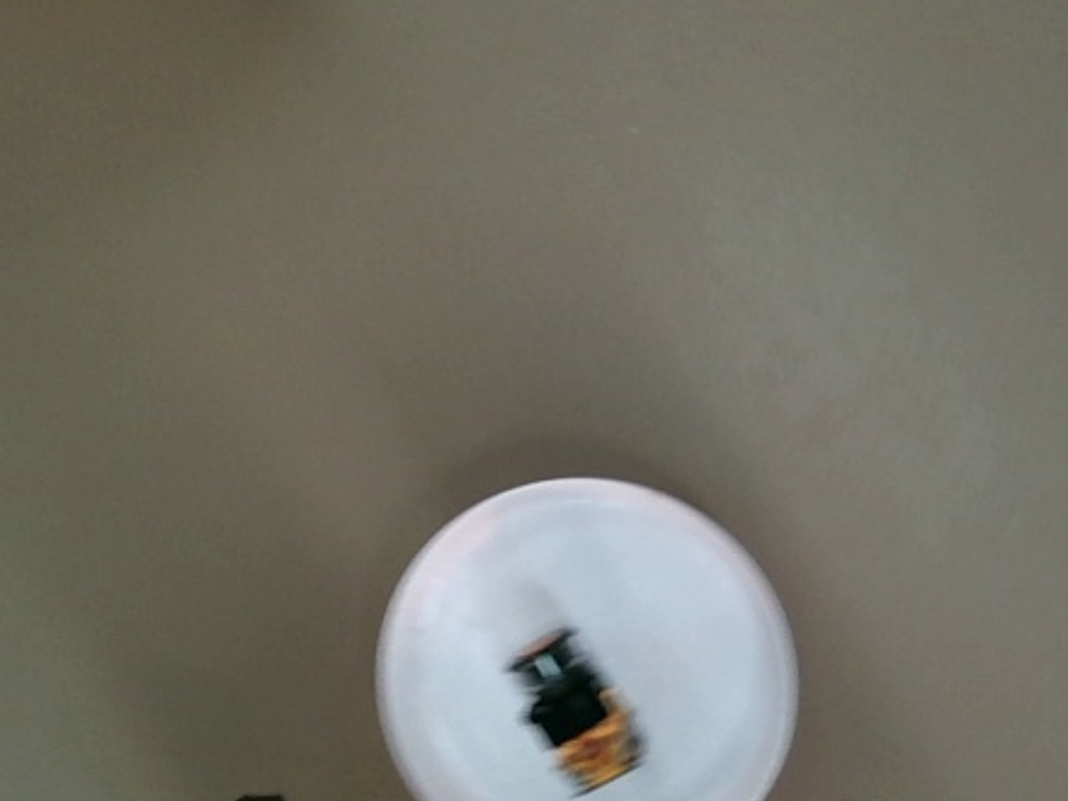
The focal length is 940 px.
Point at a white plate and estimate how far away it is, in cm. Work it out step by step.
Position in the image: (673, 612)
Edges: (379, 682), (794, 682)
Size in the image = 794 - 379 = 415 px
Actual size ≈ 19.0 cm
Depth = focal length * actual size / size in the image = 940 * 19.0 / 415 = 43.0 cm
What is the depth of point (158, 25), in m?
0.44
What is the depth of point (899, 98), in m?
0.40
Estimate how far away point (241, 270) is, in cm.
44.2
